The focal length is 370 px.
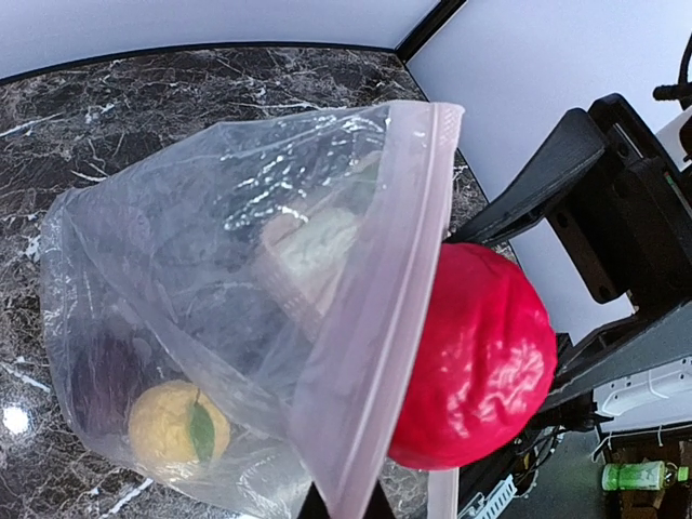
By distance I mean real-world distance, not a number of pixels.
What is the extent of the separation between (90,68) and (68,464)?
18.34 inches

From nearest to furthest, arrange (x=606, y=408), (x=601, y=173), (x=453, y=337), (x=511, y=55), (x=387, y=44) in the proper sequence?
1. (x=453, y=337)
2. (x=601, y=173)
3. (x=606, y=408)
4. (x=511, y=55)
5. (x=387, y=44)

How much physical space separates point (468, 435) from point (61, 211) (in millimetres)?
399

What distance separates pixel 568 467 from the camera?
55.1 centimetres

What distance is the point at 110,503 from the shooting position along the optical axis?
0.811 feet

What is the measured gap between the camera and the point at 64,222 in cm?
30.4

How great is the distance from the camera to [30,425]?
235 mm

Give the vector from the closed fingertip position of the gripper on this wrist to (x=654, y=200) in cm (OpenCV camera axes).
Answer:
(11.1, -7.6, 0.5)

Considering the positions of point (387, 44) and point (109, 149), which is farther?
point (387, 44)

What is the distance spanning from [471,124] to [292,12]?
1.400 feet

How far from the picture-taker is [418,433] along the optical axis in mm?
87

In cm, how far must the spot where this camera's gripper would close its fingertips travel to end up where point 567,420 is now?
54.0

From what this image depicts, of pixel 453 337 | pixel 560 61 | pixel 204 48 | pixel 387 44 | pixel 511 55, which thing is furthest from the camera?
pixel 387 44

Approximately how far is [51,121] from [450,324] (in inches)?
18.64

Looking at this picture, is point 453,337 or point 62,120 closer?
point 453,337

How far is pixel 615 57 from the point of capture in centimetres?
44.2

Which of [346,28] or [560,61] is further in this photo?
[346,28]

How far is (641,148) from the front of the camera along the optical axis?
0.11 m

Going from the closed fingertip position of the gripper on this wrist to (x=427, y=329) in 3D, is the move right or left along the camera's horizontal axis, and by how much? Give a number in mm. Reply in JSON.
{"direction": "right", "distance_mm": 20}

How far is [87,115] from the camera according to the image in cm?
35.3

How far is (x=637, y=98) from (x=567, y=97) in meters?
0.14

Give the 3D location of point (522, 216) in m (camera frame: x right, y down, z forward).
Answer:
(0.071, -0.017, 0.129)

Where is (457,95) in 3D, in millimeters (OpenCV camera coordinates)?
(261, -356, 716)

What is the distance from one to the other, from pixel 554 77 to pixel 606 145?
2.006ft

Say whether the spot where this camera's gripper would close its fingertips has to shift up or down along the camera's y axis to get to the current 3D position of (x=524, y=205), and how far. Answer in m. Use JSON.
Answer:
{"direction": "up", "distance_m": 0.073}

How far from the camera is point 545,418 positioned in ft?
1.66

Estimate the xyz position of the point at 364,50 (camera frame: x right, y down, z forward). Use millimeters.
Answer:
(58, -432, 676)
